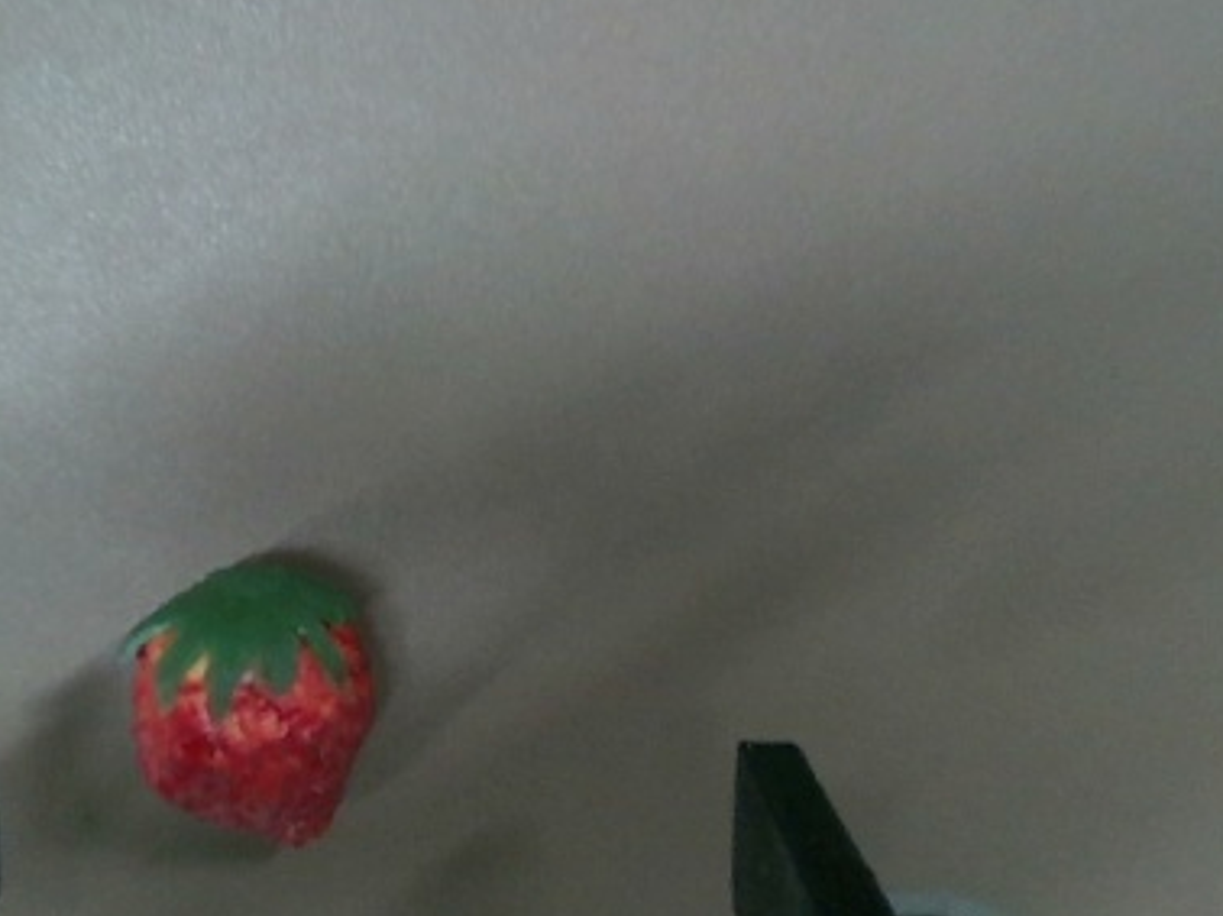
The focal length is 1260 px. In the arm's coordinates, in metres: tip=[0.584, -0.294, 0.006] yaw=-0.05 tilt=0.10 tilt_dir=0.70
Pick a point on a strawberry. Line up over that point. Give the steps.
Strawberry: at (253, 671)
Spot straight below the gripper: (368, 770)
Offset right in the picture: about -0.015 m
Offset up in the picture: about 0.016 m
Picture right, in the arm's axes = (cos(yaw), sin(yaw)) = (cos(-0.05), sin(-0.05)) = (0.999, -0.050)
Picture up, in the arm's axes = (-sin(yaw), cos(yaw)) = (0.050, 0.999)
Move = offset right * picture right + offset up * picture up = -0.015 * (0.999, -0.050) + 0.016 * (0.050, 0.999) = (-0.014, 0.017) m
Target = tip + move = (0.584, -0.294) + (-0.014, 0.017) = (0.570, -0.277) m
Distance to move = sqrt((-0.014)^2 + 0.017^2) = 0.022 m
Lined up before moving (within 0.02 m)? 0.022 >= 0.02, so no
